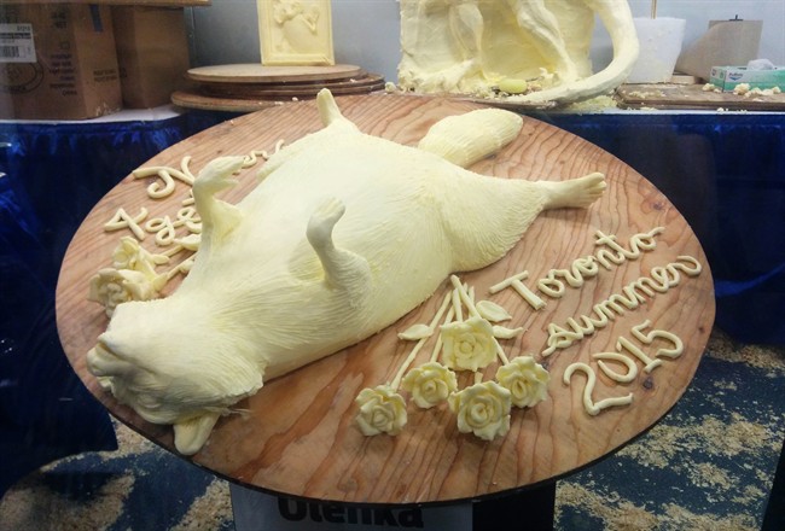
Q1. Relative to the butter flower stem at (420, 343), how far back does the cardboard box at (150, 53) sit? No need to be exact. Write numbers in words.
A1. one hundred twenty-two centimetres

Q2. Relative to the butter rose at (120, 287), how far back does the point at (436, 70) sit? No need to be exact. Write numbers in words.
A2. one hundred forty-nine centimetres

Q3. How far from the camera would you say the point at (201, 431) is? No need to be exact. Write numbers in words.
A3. one hundred thirty-four centimetres

